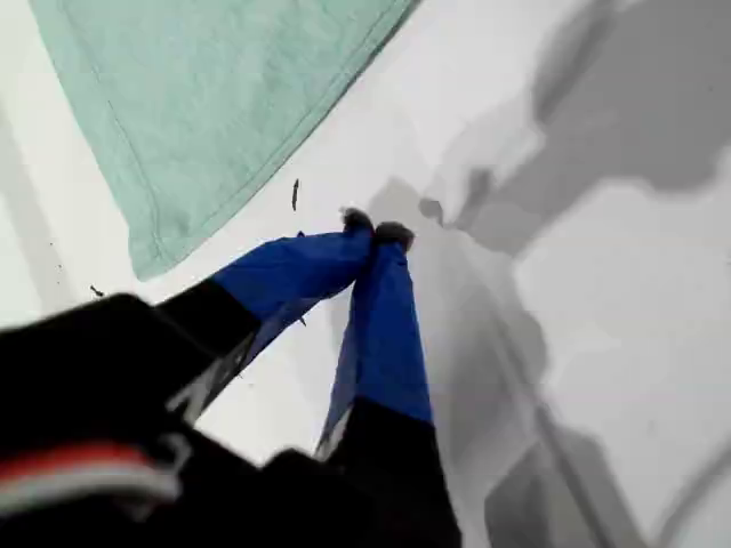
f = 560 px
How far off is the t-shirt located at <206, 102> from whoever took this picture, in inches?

About 9.0 in.

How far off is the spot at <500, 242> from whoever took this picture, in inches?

About 6.6 in.

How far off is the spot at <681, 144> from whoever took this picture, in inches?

About 5.3 in.

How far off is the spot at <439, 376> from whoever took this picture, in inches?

About 7.3 in.

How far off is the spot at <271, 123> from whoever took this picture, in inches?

About 8.4 in.

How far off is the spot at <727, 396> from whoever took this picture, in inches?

About 5.4 in.

